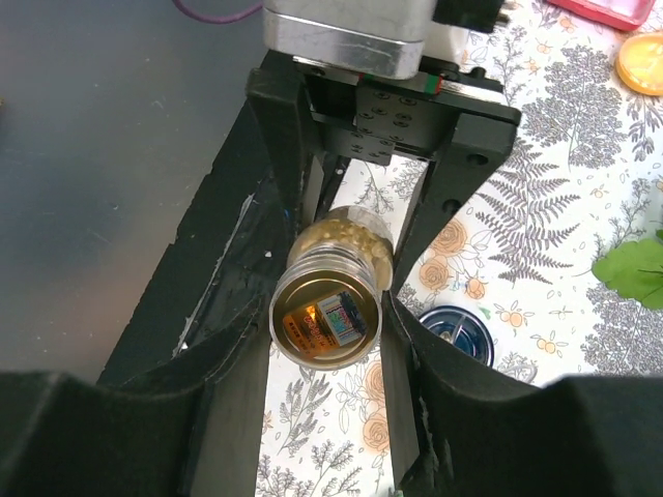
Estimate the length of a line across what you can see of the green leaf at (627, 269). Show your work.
Physical span ~ 5.0 cm
Endpoints: (627, 242), (627, 297)
Span in pixels = 297 - 242 = 55 px
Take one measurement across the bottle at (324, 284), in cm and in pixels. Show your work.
Physical span ~ 3.4 cm
Endpoints: (283, 275), (380, 297)
Span in pixels = sqrt((380 - 283)**2 + (297 - 275)**2) = 99 px
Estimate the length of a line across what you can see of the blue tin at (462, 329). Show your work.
Physical span ~ 5.9 cm
Endpoints: (431, 310), (493, 348)
Span in pixels = sqrt((493 - 431)**2 + (348 - 310)**2) = 73 px
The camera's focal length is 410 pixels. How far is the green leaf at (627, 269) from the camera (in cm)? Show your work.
Depth = focal length * physical span / span in pixels = 410 * 5.0 / 55 = 37.3 cm
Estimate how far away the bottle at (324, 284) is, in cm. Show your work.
Depth = focal length * physical span / span in pixels = 410 * 3.4 / 99 = 14.1 cm
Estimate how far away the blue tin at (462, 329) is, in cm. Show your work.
Depth = focal length * physical span / span in pixels = 410 * 5.9 / 73 = 33.1 cm
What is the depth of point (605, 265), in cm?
37.0
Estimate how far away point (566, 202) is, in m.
0.395
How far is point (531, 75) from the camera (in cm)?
44.0
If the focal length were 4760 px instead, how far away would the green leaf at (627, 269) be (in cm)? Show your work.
Depth = focal length * physical span / span in pixels = 4760 * 5.0 / 55 = 432.7 cm
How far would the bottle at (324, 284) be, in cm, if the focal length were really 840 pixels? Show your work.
Depth = focal length * physical span / span in pixels = 840 * 3.4 / 99 = 28.8 cm
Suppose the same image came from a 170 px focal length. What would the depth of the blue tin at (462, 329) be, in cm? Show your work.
Depth = focal length * physical span / span in pixels = 170 * 5.9 / 73 = 13.7 cm
